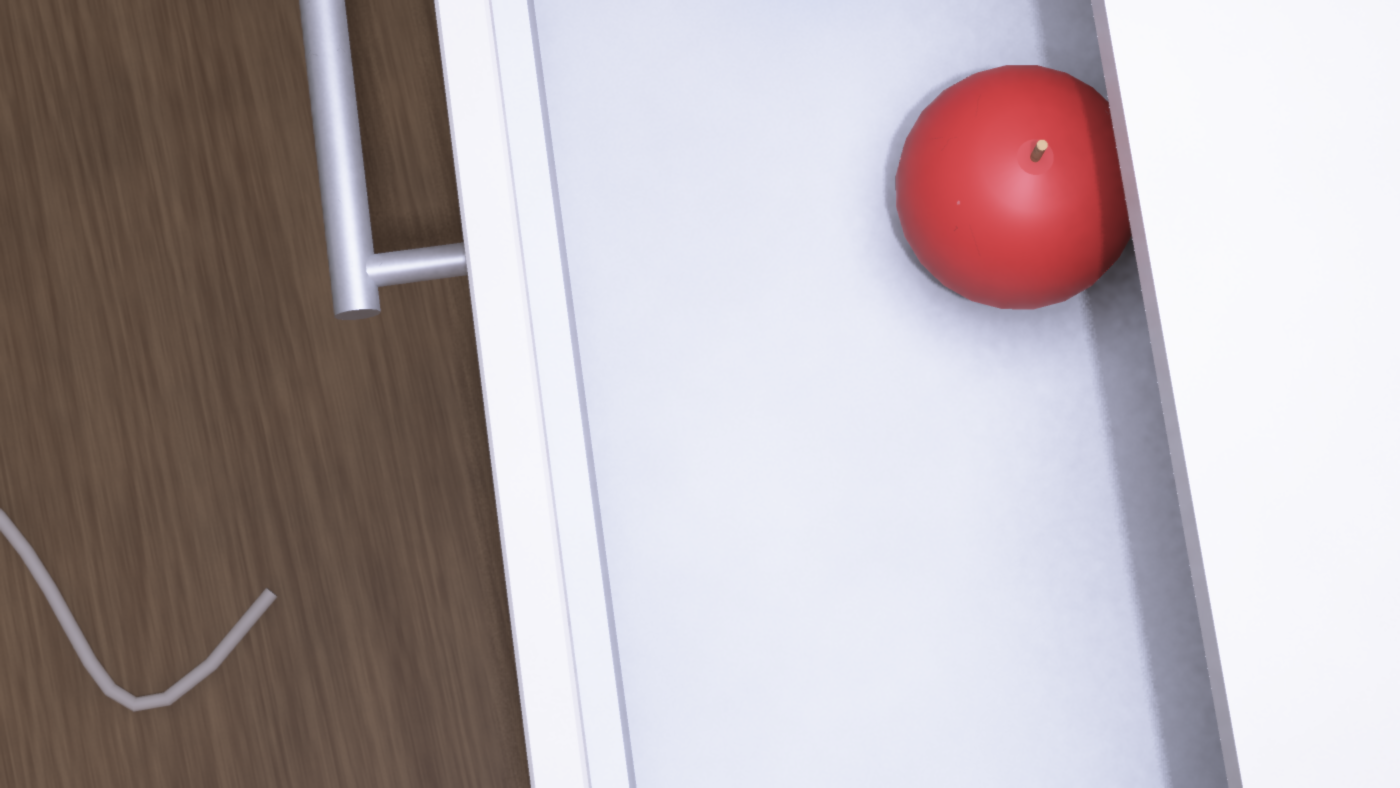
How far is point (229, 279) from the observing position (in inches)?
35.18

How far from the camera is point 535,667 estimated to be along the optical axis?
1.532ft

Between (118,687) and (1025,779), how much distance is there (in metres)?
0.44

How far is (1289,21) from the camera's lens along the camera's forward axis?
477 mm

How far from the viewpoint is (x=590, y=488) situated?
1.613ft

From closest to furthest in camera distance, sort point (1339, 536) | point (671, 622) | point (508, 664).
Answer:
point (1339, 536)
point (671, 622)
point (508, 664)

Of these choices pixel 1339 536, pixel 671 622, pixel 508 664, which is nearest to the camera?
pixel 1339 536

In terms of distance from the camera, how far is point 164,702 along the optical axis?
2.821ft

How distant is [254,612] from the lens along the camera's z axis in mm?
865

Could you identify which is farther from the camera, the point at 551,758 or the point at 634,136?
the point at 634,136

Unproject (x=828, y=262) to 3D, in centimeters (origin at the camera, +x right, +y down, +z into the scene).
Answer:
(3.3, -3.4, 56.8)

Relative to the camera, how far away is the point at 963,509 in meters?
0.56

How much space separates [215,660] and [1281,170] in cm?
52.4

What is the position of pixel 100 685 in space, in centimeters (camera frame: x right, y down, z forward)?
(-23.4, 11.4, 86.1)

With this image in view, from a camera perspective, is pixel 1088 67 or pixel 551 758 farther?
pixel 1088 67

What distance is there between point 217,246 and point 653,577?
40.2cm

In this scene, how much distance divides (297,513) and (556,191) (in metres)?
0.37

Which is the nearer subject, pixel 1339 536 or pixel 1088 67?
pixel 1339 536

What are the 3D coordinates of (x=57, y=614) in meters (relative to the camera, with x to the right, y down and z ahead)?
(-0.252, 0.086, 0.865)

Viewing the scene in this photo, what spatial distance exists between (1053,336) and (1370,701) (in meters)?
0.14

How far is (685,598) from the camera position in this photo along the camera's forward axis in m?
0.55

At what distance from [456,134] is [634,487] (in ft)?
0.38

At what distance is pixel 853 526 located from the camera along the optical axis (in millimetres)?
557
